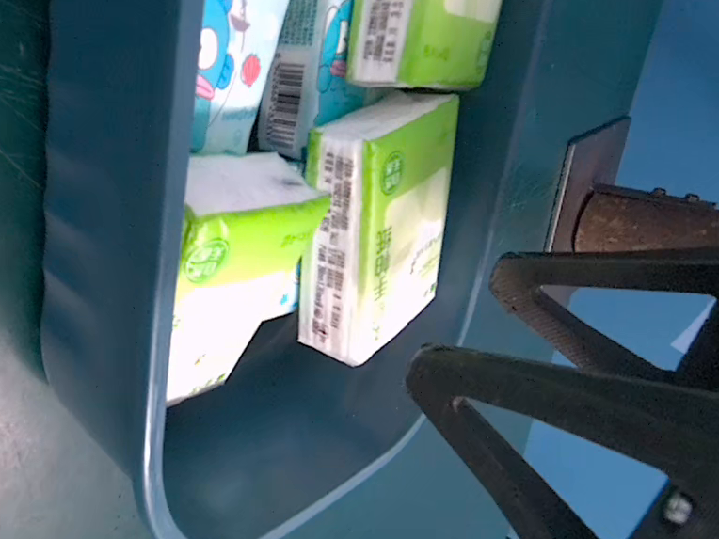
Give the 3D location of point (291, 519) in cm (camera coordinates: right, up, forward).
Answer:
(-2.2, -6.8, 19.2)

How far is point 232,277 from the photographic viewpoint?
0.16 meters

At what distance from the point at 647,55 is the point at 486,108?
54.7 cm

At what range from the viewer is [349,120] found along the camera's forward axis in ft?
0.66

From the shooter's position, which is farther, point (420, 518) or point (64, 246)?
point (420, 518)

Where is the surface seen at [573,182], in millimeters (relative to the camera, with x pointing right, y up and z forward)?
(157, 66, 583)

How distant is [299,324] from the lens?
0.23 m

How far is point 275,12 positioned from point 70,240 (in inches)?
3.30

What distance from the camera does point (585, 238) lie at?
61.5 centimetres

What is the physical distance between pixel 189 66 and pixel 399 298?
13.8 cm

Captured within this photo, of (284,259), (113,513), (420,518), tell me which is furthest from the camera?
(420,518)

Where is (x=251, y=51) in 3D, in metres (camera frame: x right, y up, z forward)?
(-0.029, 0.055, 0.170)

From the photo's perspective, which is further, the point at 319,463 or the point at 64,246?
the point at 319,463

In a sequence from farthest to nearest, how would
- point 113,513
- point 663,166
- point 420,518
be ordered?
1. point 663,166
2. point 420,518
3. point 113,513

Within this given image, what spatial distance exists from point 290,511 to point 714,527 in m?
0.10

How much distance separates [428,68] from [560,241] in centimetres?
42.1

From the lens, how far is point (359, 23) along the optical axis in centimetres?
19.5

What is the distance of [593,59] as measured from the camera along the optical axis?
544 mm

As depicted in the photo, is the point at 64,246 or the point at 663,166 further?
the point at 663,166

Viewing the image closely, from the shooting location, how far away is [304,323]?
22.5 cm

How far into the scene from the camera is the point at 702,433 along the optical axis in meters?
0.16

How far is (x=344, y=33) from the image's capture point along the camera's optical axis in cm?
19.7

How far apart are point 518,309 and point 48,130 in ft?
0.57
